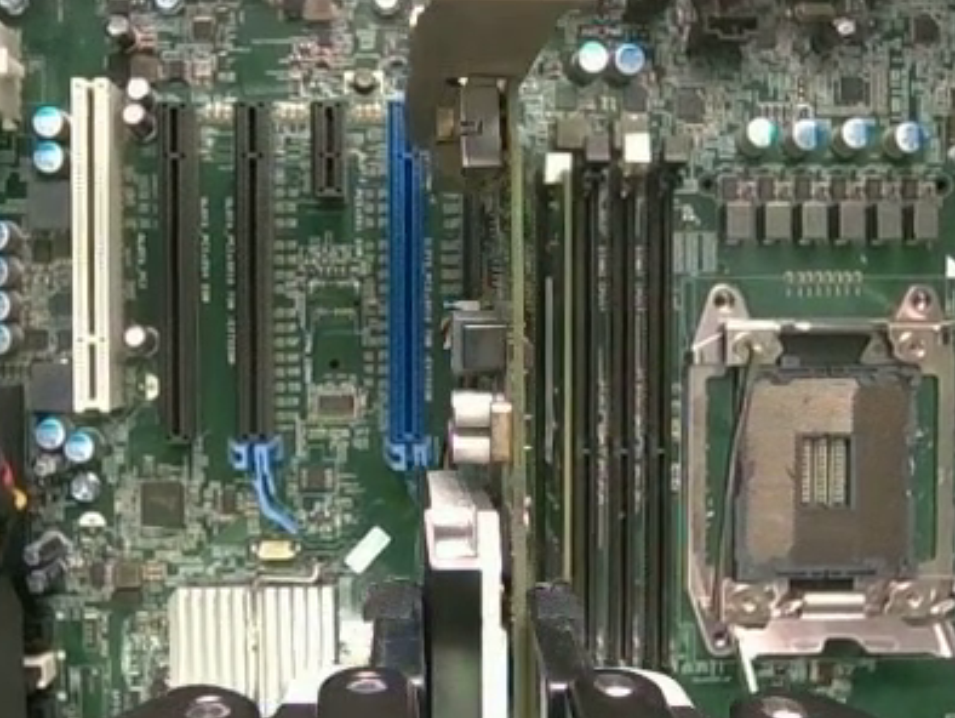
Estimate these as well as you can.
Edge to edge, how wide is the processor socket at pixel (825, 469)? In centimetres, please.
7.6 centimetres

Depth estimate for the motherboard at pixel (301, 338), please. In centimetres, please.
26.0 centimetres

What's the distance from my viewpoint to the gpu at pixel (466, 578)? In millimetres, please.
137 millimetres

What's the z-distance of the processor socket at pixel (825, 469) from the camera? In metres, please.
0.265 metres

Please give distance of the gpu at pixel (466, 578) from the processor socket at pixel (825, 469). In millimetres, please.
167 millimetres

